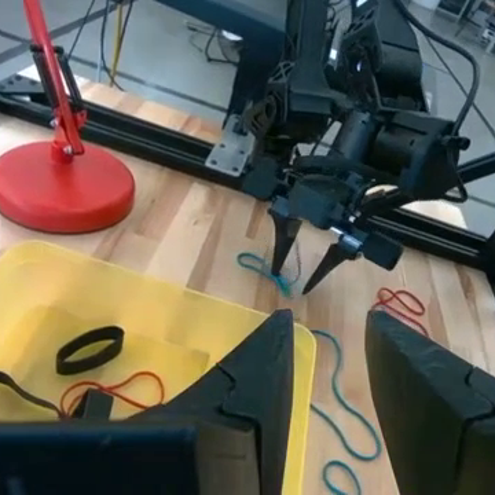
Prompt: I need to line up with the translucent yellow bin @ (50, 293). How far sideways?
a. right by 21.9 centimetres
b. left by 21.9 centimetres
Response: b.

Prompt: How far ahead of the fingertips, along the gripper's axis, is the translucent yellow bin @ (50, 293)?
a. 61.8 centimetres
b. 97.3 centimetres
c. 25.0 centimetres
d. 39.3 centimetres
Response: c.

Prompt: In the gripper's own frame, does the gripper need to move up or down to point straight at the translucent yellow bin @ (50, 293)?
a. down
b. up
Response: a.

